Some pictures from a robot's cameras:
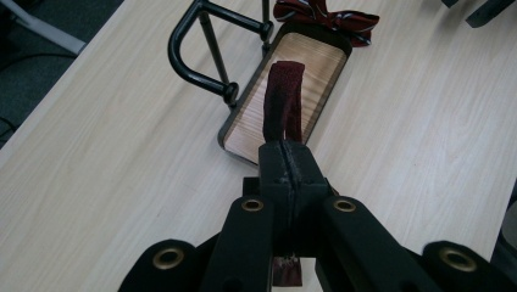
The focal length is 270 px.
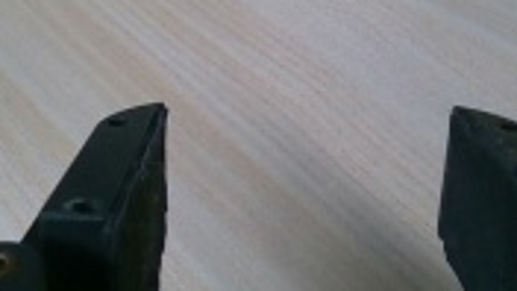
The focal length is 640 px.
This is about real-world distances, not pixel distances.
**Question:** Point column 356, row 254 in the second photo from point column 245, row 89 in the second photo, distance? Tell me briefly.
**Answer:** It's about 4.9 centimetres.

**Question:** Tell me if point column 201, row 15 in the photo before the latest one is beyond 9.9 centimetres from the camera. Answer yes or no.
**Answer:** Yes

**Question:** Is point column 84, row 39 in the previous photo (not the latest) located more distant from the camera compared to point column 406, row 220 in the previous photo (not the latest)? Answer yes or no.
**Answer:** Yes

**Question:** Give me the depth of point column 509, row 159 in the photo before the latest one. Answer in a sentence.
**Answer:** Point column 509, row 159 in the photo before the latest one sits about 30.4 centimetres away.

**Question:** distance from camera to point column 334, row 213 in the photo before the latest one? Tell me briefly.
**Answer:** Around 7.2 centimetres.

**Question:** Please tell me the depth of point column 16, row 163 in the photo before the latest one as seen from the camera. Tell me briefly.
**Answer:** 36.5 centimetres, roughly.

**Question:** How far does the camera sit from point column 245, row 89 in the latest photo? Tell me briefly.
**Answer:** Looks like 16.1 centimetres.

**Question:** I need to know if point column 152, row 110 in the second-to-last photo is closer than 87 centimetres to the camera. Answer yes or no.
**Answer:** Yes

